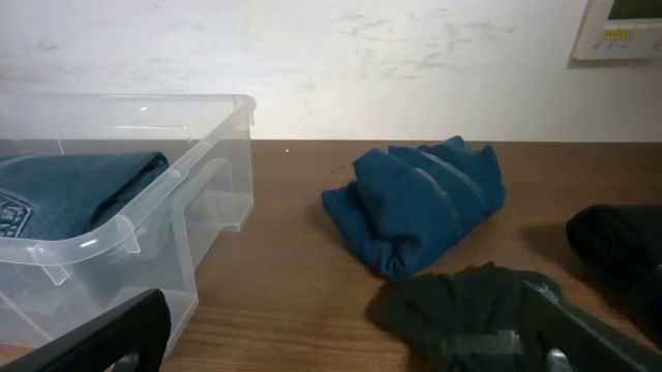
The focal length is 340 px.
The depth of the blue garment seen at 426,190 is 12.0 inches.
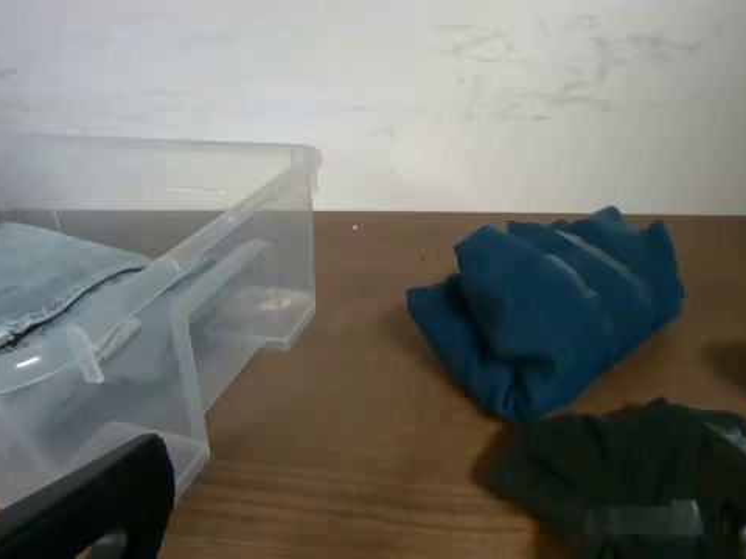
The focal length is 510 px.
The depth of the black garment seen at 582,465 is 10.1 inches.
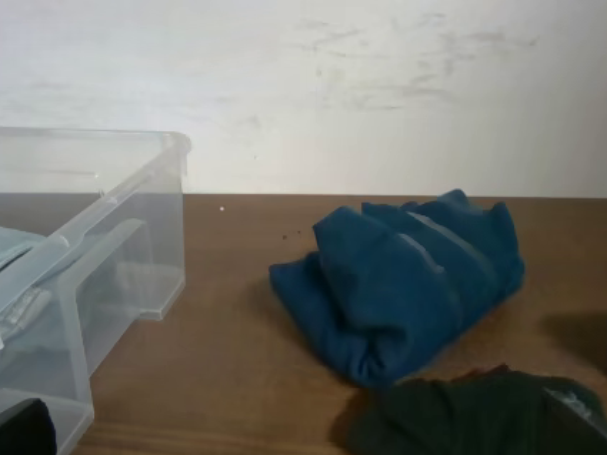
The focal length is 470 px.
The depth of the black garment seen at 437,425 is 10.1 inches.
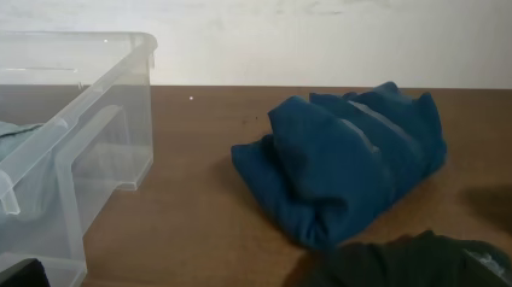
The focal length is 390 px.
The depth of the blue garment seen at 354,145 is 12.0 inches.
